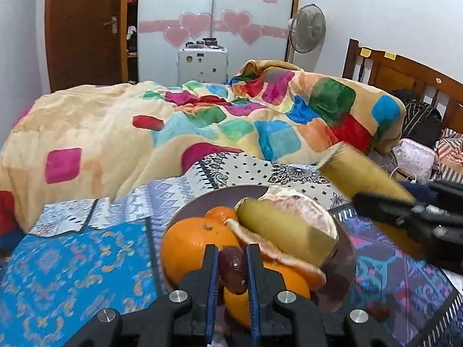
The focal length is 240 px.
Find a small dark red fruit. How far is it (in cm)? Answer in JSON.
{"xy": [232, 275], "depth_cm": 11.3}
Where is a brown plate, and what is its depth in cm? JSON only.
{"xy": [348, 251], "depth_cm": 21.9}
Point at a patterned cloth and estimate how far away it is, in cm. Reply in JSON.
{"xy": [53, 282], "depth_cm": 18.1}
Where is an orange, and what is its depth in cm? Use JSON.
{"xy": [191, 248], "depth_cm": 17.0}
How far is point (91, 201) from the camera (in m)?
0.365
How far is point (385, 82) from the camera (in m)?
1.146
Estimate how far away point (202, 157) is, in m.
0.418
